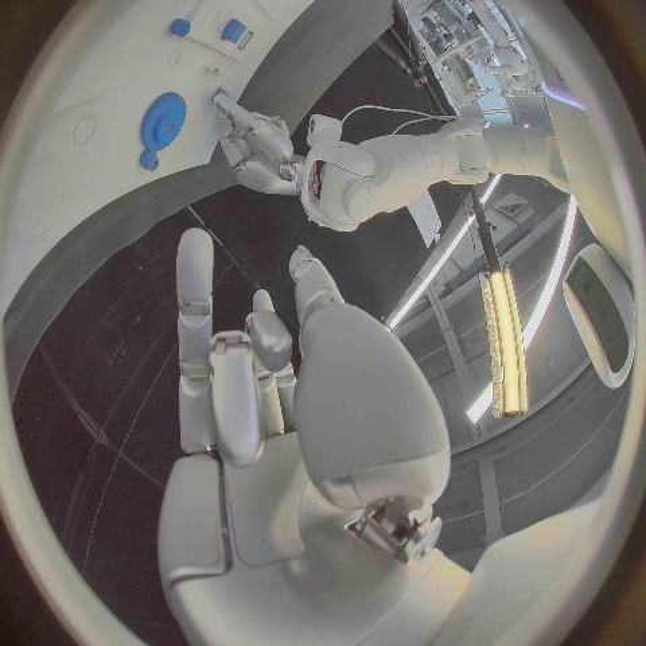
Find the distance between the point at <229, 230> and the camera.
From where the picture was taken, the point at <229, 230> is about 92.3cm away.

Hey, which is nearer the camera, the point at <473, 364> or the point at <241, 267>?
Between the point at <473, 364> and the point at <241, 267>, the one that comes first in depth is the point at <241, 267>.

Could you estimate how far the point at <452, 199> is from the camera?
The z-distance from the camera to the point at <452, 199> is 103.1cm.

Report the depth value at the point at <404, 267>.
The point at <404, 267> is at a depth of 118.3cm.

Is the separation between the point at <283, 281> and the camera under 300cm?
Yes

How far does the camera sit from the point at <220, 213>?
The camera sees the point at <220, 213> at a depth of 87.1cm.

